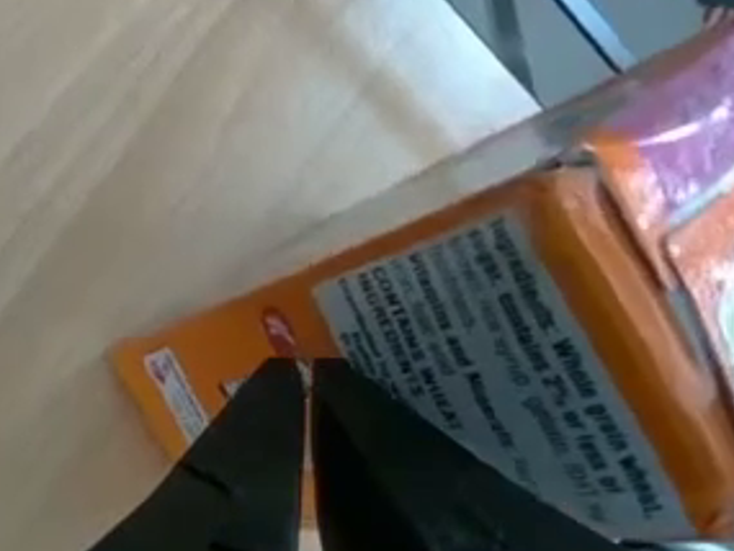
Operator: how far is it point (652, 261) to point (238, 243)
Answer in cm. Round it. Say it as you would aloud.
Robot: thirteen centimetres
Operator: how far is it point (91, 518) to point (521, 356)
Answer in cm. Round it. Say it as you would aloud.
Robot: eleven centimetres
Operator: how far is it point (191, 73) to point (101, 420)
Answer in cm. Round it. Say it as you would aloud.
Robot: nine centimetres
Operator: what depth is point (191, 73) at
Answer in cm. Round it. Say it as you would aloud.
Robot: twenty centimetres
